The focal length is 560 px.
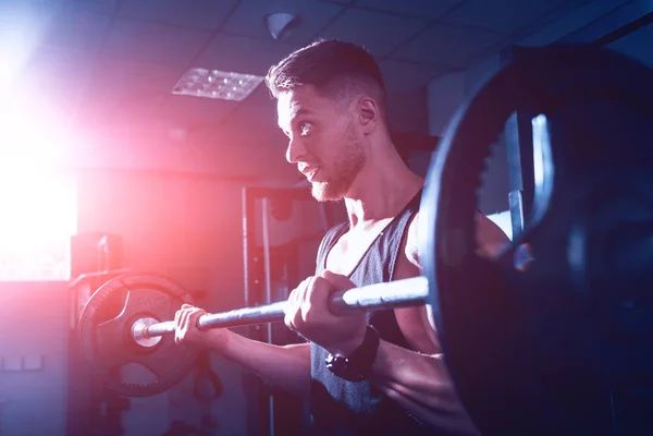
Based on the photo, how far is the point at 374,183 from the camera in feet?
4.33

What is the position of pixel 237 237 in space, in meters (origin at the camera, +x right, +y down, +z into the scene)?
(-0.88, 0.19, 5.53)

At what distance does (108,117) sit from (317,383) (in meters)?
3.79

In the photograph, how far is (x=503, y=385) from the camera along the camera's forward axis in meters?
0.47

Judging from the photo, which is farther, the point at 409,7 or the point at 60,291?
the point at 60,291

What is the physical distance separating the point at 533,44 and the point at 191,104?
2529 millimetres

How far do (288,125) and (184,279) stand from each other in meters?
4.11

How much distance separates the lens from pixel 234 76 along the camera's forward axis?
3.96m

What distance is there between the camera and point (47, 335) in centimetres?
432

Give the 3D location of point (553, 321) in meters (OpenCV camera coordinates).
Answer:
(0.20, 0.09, 0.49)

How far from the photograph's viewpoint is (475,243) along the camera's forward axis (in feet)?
1.59

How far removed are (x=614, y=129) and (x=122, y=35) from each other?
319 cm

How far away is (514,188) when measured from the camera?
119 cm

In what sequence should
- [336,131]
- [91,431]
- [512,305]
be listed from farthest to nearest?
[91,431], [336,131], [512,305]

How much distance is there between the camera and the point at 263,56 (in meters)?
3.60

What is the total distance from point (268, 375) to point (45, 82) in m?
3.17

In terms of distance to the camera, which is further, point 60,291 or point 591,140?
point 60,291

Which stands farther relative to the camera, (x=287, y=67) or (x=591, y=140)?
(x=287, y=67)

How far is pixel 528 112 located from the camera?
20.6 inches

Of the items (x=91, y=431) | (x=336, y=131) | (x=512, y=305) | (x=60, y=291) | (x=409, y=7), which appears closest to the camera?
(x=512, y=305)

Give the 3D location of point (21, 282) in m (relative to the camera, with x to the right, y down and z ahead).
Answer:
(-2.37, 0.50, 4.32)

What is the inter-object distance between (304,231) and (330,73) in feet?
16.3

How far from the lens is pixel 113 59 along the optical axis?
349 cm
